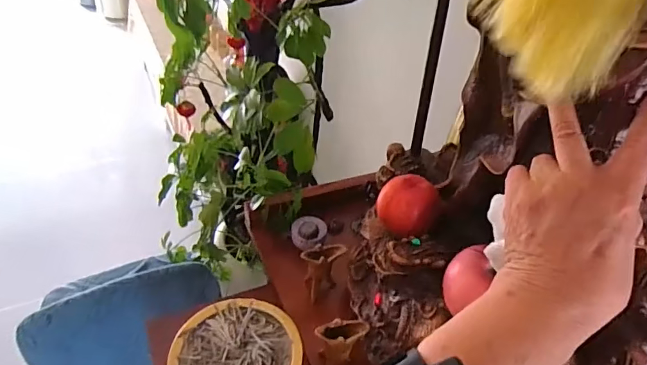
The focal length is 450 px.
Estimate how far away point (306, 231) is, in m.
0.707
